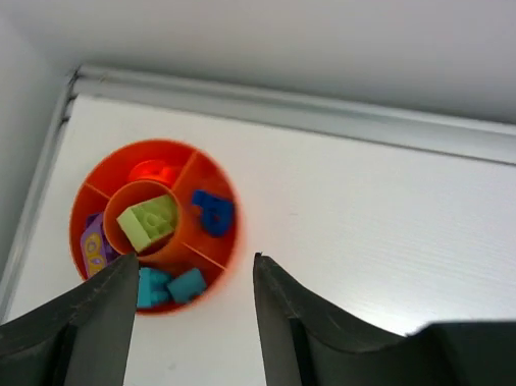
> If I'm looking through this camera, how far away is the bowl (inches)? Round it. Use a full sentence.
The range from the camera to the bowl is 13 inches.
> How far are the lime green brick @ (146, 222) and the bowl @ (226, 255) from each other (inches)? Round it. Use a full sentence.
Going straight from the lime green brick to the bowl covers 3 inches.
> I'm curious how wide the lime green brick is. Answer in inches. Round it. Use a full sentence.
From the image, the width of the lime green brick is estimated at 2 inches.
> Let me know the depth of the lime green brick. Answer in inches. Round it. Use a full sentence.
The lime green brick appears at a camera distance of 12 inches.
